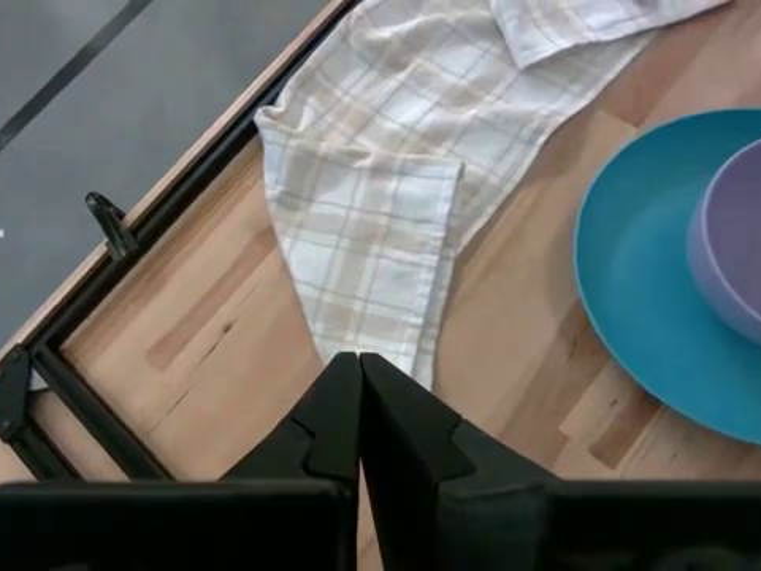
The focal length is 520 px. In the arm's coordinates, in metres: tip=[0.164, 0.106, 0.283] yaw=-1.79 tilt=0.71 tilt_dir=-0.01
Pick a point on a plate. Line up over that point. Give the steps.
Plate: pixel (747, 389)
Spot straight below the gripper: (405, 448)
Offset right in the image ≈ 0.239 m
Offset up in the image ≈ 0.036 m
Image right, in the arm's axes = (cos(yaw), sin(yaw)) = (cos(-1.79), sin(-1.79)) = (-0.217, -0.976)
Image up, in the arm's axes = (-sin(yaw), cos(yaw)) = (0.976, -0.217)
Move = offset right × image right + offset up × image up = 0.239 × (-0.217, -0.976) + 0.036 × (0.976, -0.217) = (-0.017, -0.241) m
Target = tip + move = (0.164, 0.106) + (-0.017, -0.241) = (0.147, -0.135) m
Length of the move = √((-0.017)² + (-0.241)²) = 0.242 m
Lined up to begin with (within 0.02 m)? 0.242 ≥ 0.02, so no
